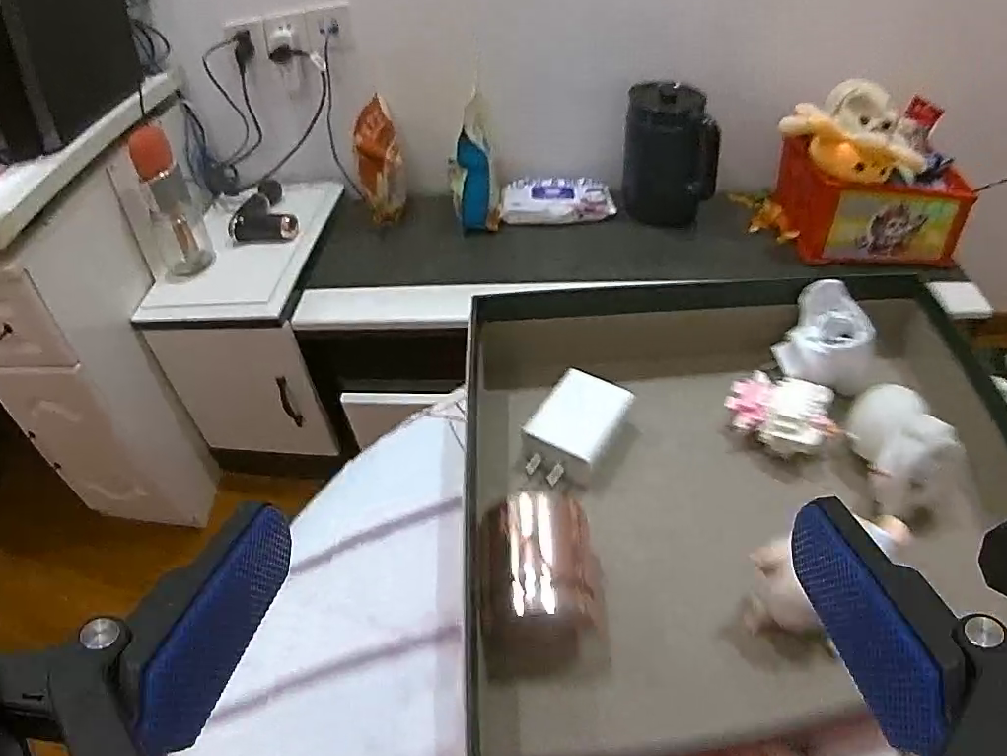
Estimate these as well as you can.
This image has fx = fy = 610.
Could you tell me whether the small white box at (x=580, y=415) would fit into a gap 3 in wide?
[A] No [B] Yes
B
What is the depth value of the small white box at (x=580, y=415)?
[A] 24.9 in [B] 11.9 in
B
